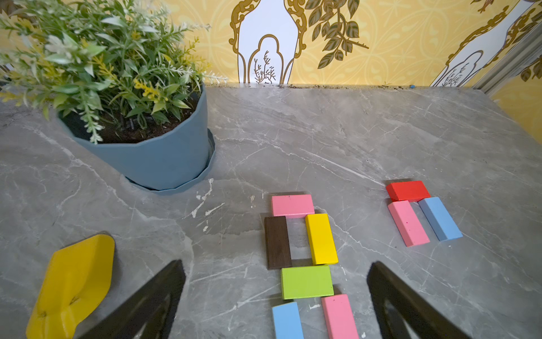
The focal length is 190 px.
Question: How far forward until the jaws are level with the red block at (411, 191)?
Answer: 19.5 centimeters forward.

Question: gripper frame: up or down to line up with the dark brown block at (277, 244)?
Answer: It's down in the gripper's frame.

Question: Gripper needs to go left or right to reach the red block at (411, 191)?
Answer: I'd say right.

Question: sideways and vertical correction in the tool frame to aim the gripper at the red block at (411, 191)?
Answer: To line the gripper up with the red block at (411, 191) in its own frame, it should move 22.7 centimeters right and 9.0 centimeters down.

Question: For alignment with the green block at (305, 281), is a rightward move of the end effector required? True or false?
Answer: true

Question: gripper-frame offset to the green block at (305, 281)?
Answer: In the tool frame, the offset from the fingertips to the green block at (305, 281) is 3.9 centimeters right, 12.9 centimeters down and 7.8 centimeters forward.

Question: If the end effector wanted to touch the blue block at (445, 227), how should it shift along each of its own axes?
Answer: Using the gripper's own axes, the move from the fingertips to the blue block at (445, 227) is 25.4 centimeters right, 11.7 centimeters down and 14.6 centimeters forward.

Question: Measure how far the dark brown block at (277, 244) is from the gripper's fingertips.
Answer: Estimated at 15.4 centimeters.

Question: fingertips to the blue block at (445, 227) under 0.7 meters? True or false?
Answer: true

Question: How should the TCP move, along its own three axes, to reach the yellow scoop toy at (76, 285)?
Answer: Shift 19.6 centimeters left, 9.8 centimeters down and 5.5 centimeters forward.

